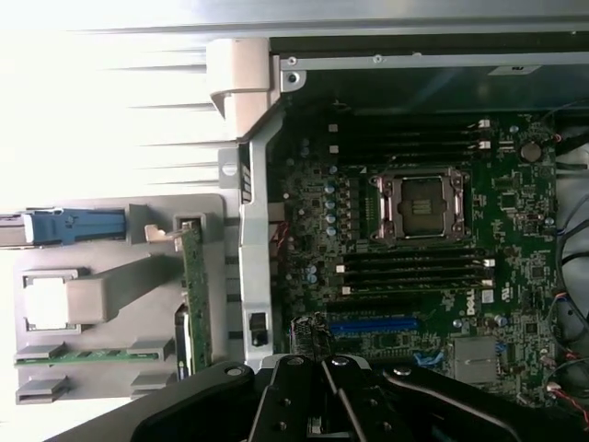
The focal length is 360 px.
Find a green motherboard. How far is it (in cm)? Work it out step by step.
Location: (416, 234)
Opposite edges: (275, 259), (554, 259)
Span in pixels = 554 − 275 = 279 px
Real span ≈ 28.8 cm
Distance from the camera = focal length × real span / span in pixels = 360 × 28.8 / 279 = 37.2 cm
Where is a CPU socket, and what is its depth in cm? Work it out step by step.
Location: (421, 200)
Opposite edges: (379, 207), (462, 205)
Span in pixels = √((462 − 379)² + (207 − 205)²) = 83 px
Real span ≈ 8.4 cm
Distance from the camera = focal length × real span / span in pixels = 360 × 8.4 / 83 = 36.4 cm
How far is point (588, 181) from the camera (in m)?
0.382
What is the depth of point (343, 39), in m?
0.209
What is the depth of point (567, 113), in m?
0.366
